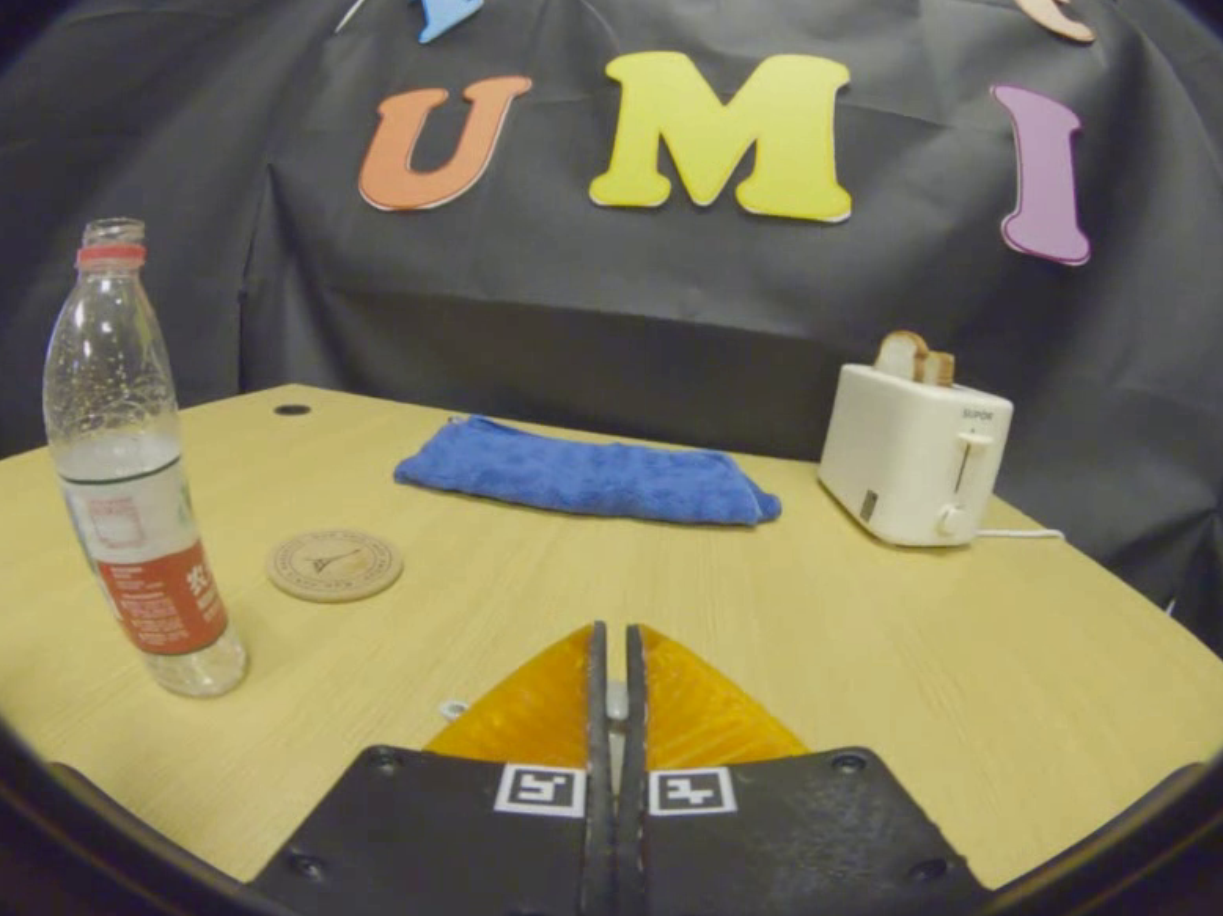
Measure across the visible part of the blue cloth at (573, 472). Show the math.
Actual span ≈ 35.4 cm
Edges: (420, 450), (781, 503)
Apparent span = √((781 − 420)² + (503 − 450)²) = 365 px
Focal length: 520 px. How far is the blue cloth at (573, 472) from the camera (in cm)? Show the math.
Depth = focal length × actual span ÷ apparent span = 520 × 35.4 ÷ 365 = 50.4 cm
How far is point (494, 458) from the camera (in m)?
0.481
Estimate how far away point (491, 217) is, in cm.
74.7
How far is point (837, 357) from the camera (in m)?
0.624
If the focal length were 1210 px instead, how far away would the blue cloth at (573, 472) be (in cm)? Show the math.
Depth = focal length × actual span ÷ apparent span = 1210 × 35.4 ÷ 365 = 117.4 cm
